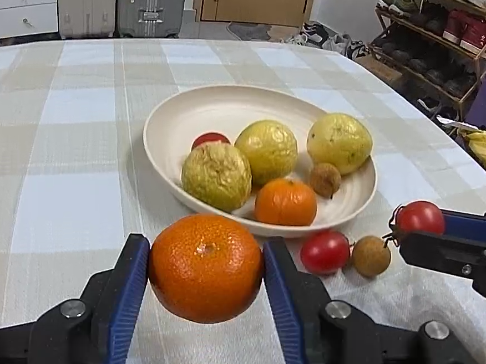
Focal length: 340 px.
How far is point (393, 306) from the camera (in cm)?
18.2
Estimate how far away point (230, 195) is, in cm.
23.8
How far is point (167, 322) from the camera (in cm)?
19.0
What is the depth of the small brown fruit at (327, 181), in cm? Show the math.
Physical span ~ 2.8 cm
Opposite edges: (313, 167), (337, 191)
Span in the image = sqrt((337 - 313)**2 + (191 - 167)**2) = 34 px
Depth = focal length * physical span / span in the image = 340 * 2.8 / 34 = 28.0 cm
